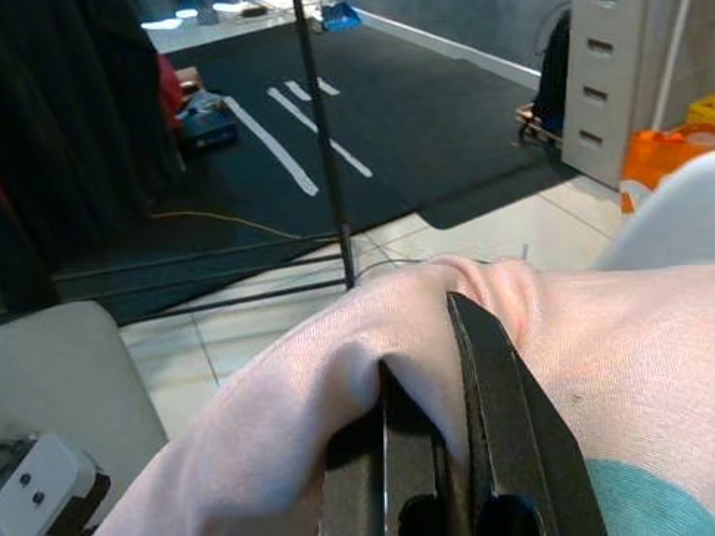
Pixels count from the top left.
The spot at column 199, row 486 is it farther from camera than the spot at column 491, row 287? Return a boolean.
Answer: False
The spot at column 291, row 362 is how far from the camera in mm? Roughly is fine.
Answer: 79 mm.
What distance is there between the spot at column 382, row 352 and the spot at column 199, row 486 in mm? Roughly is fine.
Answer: 30 mm.
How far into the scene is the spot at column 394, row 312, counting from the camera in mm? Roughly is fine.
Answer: 83 mm.
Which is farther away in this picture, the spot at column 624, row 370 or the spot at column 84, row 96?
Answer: The spot at column 84, row 96.
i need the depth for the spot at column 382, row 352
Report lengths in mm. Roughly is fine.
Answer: 77 mm.
